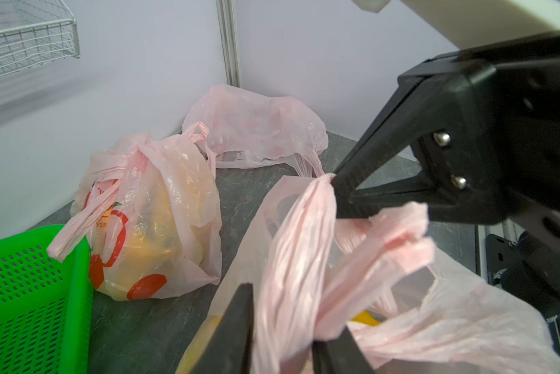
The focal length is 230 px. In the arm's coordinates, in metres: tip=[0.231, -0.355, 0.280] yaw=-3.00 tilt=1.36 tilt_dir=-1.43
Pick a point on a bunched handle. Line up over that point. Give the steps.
Bunched handle: pixel (297, 247)
Going straight down, the gripper lands at: (276, 295)
Gap right in the picture ~ 0.007 m
Gap up in the picture ~ 0.001 m
Picture right, in the arm's axes = (cos(yaw), sin(yaw)) = (cos(-3.00), sin(-3.00)) = (-0.990, -0.141)
Picture up, in the arm's axes = (-sin(yaw), cos(yaw)) = (0.141, -0.990)
Move = gap right * picture right + gap up * picture up = 0.007 * (-0.990, -0.141) + 0.001 * (0.141, -0.990) = (-0.007, -0.002) m
New position = tip + move = (0.231, -0.355) + (-0.007, -0.002) = (0.224, -0.357) m
Length of the move = sqrt((-0.007)**2 + (-0.002)**2) = 0.007 m
Lined up before moving (within 0.02 m)? 0.007 < 0.02, so yes
